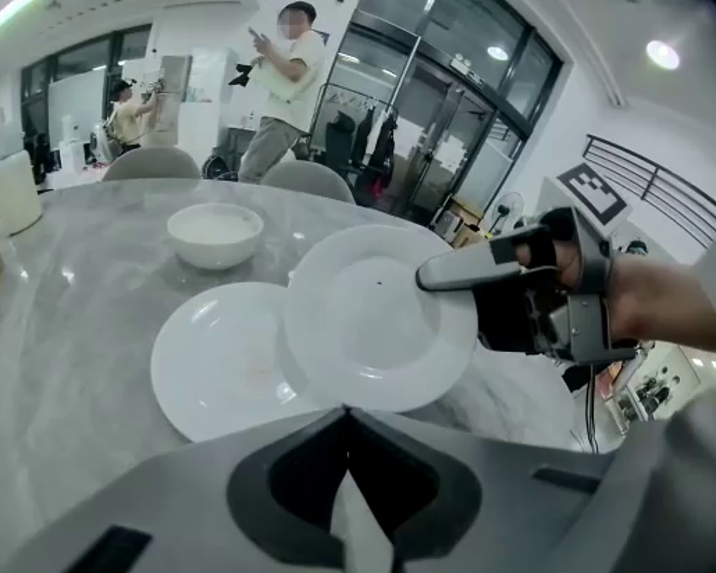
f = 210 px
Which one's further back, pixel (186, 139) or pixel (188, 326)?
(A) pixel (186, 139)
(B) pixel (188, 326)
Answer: A
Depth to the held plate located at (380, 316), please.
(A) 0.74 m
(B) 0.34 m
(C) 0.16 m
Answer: C
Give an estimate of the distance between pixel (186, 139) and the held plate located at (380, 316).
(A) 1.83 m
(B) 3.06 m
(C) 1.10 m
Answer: B
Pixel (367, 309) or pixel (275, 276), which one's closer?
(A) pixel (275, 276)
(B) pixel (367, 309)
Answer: B
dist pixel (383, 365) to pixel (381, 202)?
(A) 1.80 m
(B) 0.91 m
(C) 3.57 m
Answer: C
